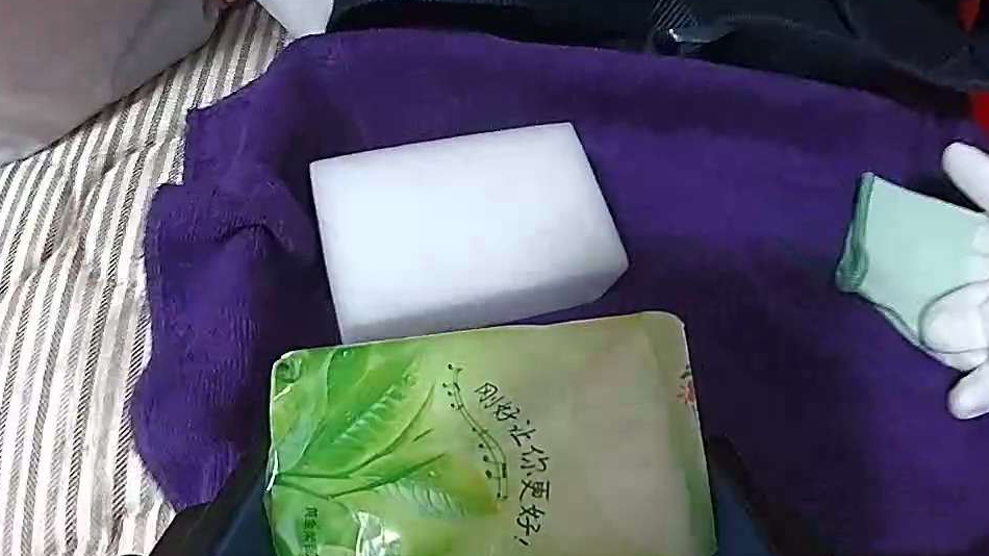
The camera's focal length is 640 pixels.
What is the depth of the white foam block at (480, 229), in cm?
17.7
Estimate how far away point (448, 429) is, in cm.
9.8
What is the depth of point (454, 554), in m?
0.091
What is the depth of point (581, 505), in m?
0.094
